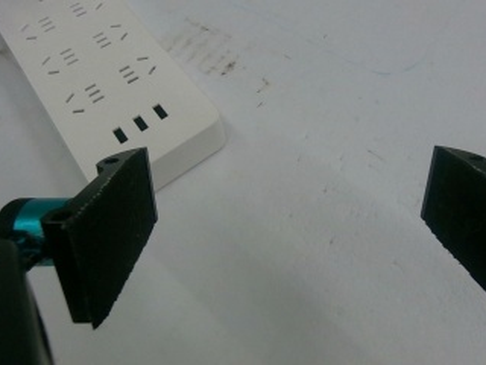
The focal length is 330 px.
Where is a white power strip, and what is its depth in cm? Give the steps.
Pixel: (122, 101)
Edges: (47, 109), (155, 44)
Size in the image = sqrt((155 - 47)**2 + (109 - 44)**2) = 126 px
Actual size ~ 8.3 cm
Distance = focal length * actual size / size in the image = 330 * 8.3 / 126 = 21.7 cm
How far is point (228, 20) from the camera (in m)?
0.283
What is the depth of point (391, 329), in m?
0.175
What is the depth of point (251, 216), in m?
0.205
